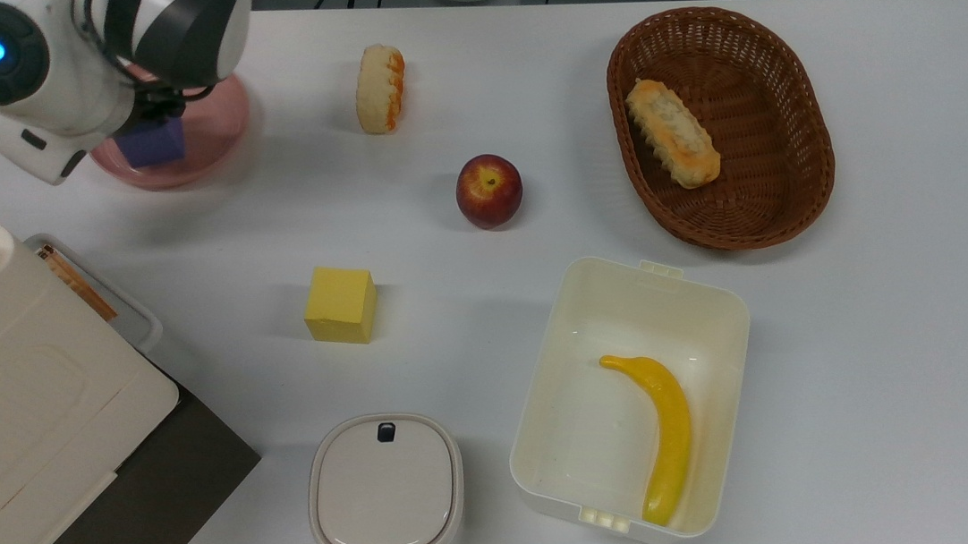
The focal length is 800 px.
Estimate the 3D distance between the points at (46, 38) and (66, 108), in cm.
6.3
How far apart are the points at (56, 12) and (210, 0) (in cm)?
10.7
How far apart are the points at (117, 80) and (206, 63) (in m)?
0.12
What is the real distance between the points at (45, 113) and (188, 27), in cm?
12.5
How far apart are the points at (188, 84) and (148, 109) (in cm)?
19.6
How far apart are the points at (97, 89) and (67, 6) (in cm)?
6.9
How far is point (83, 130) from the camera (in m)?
0.69
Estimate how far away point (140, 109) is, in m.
0.78
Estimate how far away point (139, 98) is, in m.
0.78
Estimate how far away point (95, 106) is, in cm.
65.7
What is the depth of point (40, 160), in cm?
71.0
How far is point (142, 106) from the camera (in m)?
0.79
